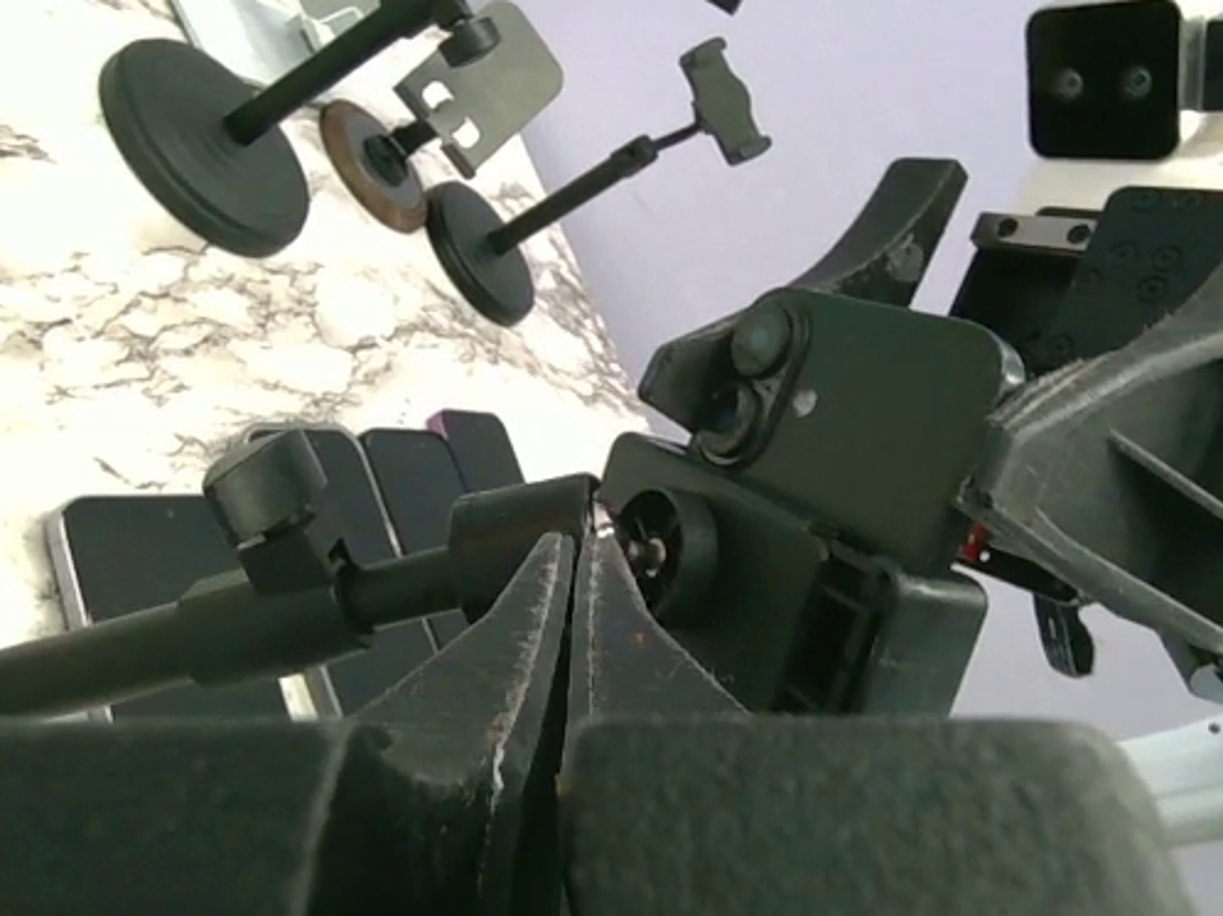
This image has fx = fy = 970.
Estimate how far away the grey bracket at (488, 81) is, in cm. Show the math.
True size ~ 8.8 cm
Endpoints: (436, 128), (539, 37)
Apparent size = sqrt((539 - 436)**2 + (128 - 37)**2) = 137 px
Depth = focal length * true size / apparent size = 970 * 8.8 / 137 = 62.3 cm
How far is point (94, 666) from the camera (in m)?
0.181
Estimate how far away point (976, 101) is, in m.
0.803
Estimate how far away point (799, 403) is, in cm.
18.6
